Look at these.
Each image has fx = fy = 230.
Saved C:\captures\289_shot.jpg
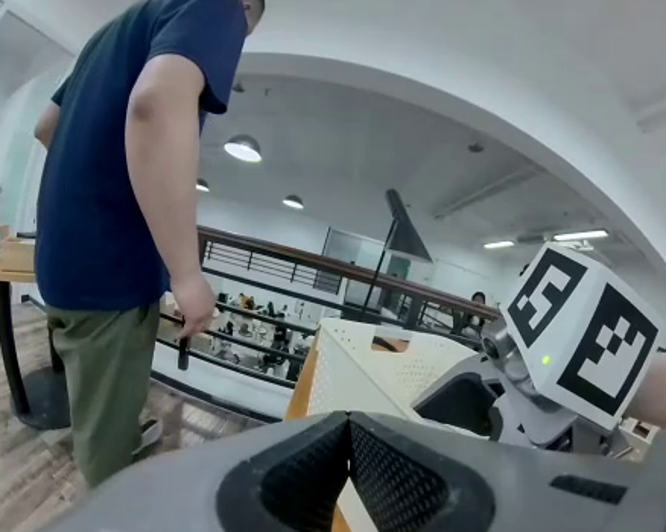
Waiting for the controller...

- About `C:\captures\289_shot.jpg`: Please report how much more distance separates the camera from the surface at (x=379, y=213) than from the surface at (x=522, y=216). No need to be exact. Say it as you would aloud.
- One hundred seventy-seven centimetres
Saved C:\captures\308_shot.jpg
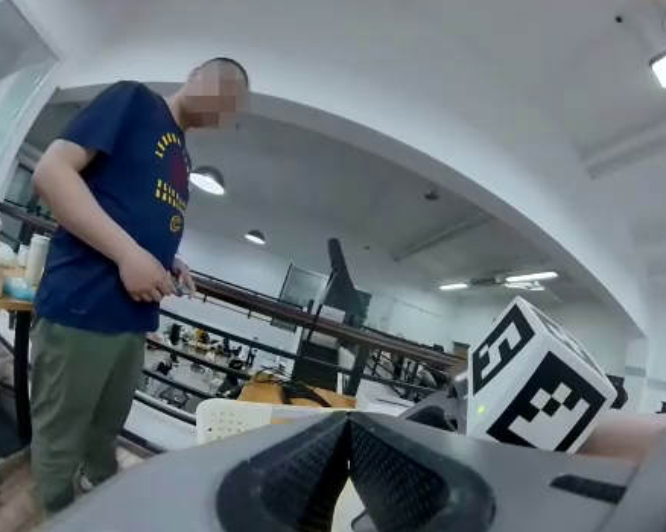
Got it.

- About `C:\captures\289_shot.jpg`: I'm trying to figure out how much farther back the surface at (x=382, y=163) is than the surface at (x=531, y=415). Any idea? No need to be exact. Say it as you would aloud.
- Four hundred fifteen centimetres
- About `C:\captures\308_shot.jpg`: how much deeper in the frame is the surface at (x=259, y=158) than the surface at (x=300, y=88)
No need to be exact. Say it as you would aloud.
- Two hundred forty-eight centimetres
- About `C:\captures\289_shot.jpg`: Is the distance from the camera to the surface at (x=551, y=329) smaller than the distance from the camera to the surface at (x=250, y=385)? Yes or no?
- Yes
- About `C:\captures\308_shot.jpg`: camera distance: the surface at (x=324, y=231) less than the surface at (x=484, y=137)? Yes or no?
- No
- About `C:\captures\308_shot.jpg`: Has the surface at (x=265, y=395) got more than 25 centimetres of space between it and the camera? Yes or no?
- Yes
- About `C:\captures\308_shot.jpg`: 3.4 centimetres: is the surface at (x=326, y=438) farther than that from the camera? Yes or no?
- Yes
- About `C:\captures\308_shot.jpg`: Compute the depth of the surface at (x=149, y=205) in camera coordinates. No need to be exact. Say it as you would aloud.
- Forty-six centimetres
